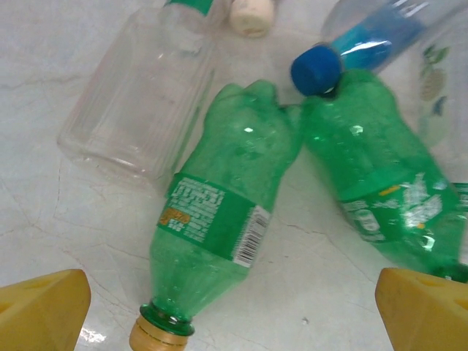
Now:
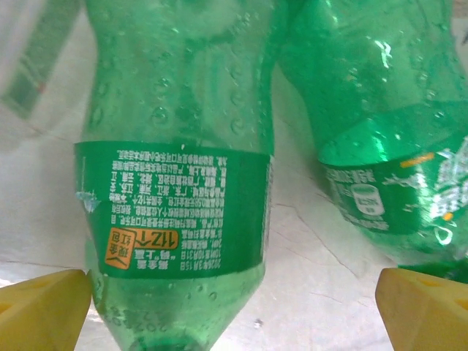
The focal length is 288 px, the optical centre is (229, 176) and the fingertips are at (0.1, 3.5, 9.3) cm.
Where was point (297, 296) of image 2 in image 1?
[335, 303]
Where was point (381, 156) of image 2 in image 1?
[366, 190]
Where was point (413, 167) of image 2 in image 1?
[387, 194]
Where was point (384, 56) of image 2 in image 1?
[357, 133]
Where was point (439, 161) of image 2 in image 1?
[403, 189]
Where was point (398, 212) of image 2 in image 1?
[387, 225]
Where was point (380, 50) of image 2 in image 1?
[355, 130]
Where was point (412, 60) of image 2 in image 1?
[374, 134]
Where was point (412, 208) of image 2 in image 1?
[395, 222]
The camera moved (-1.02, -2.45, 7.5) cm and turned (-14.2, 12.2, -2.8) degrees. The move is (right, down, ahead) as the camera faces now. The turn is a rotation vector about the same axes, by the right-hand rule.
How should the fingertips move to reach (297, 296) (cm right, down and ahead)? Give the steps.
In image 1: (335, 303)
Lens distortion: small
With the camera's turn undone = (335, 303) rotated by (14.2, -12.2, 2.8) degrees = (260, 223)
Parallax in y = 223 − 296 = -73 px
Pixels from centre = 223 − 176 = 47 px
Depth = (focal length × move down − pixels from centre × move ahead) / parallax = (288 × (-2.45) − 47 × 7.5) / (-73) = (-705.6 − 352.5) / (-73) = -1058.1 / (-73) = 14.5 cm
Right of the camera = (x − centre x) × depth / focal length = (297 − 229) × 14.5 / 288 = 3.4 cm
Down from the camera = (y − centre y) × depth / focal length = (296 − 176) × 14.5 / 288 = 6.0 cm
From the fingertips = (right, down, depth) − fingertips = (3.4, 6.0, 14.5) − (0.1, 3.5, 9.3) = (3.3, 2.5, 5.2) cm
If I closed now, would that point be between the fingertips? no
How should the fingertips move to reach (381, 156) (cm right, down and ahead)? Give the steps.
In image 1: (366, 190)
Lens distortion: small
With the camera's turn undone = (366, 190) rotated by (14.2, -12.2, 2.8) degrees = (299, 124)
Parallax in x = 299 − 381 = -82 px
Pixels from centre = 299 − 229 = 70 px
Depth = (focal length × move right − pixels from centre × move ahead) / parallax = (288 × (-1.02) − 70 × 7.5) / (-82) = (-293.76 − 525) / (-82) = -818.76 / (-82) = 10.0 cm
Right of the camera = (x − centre x) × depth / focal length = (381 − 229) × 10.0 / 288 = 5.3 cm
Down from the camera = (y − centre y) × depth / focal length = (156 − 176) × 10.0 / 288 = -0.7 cm
From the fingertips = (right, down, depth) − fingertips = (5.3, -0.7, 10.0) − (0.1, 3.5, 9.3) = (5.2, -4.2, 0.7) cm
If I closed now, would that point be between the fingertips? no
